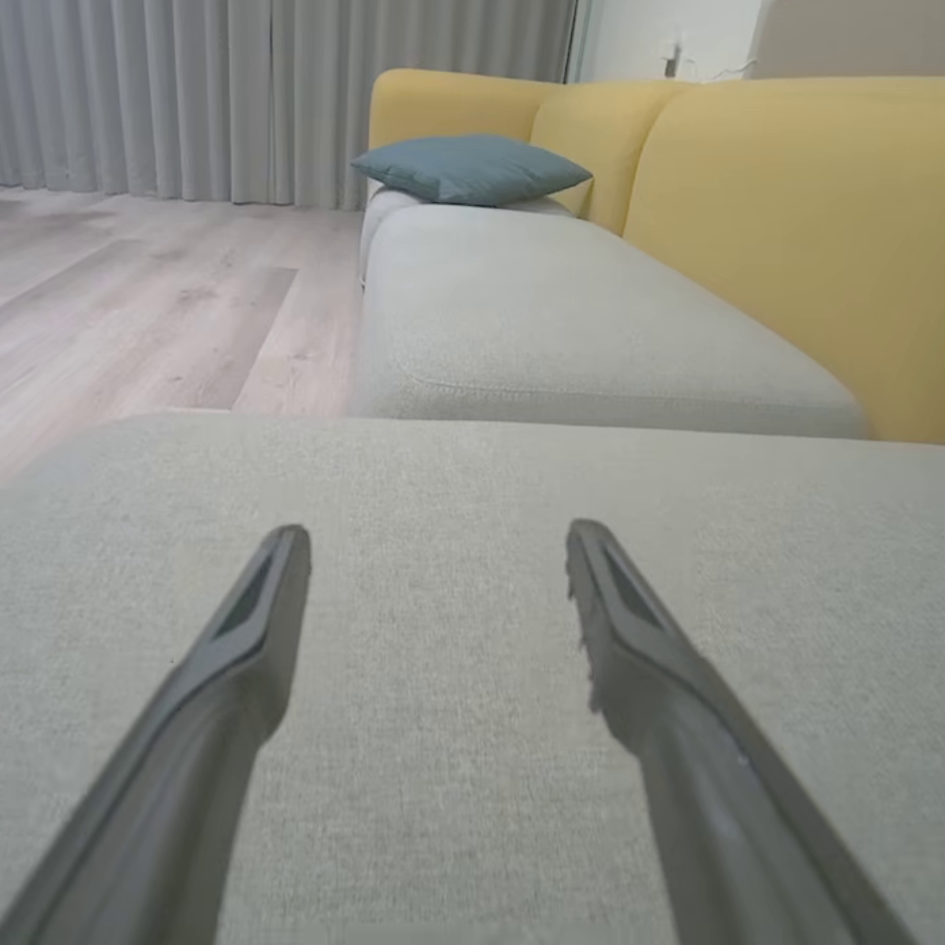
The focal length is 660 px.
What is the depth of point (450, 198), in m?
1.594
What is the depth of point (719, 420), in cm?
68.9
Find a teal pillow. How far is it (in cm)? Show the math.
Pixel: (472, 170)
Opposite edges: (358, 170), (586, 170)
Apparent span = 586 - 358 = 228 px
Actual span: about 61.2 cm
Distance = focal length * actual span / apparent span = 660 * 61.2 / 228 = 177.2 cm
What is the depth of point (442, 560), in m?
0.335
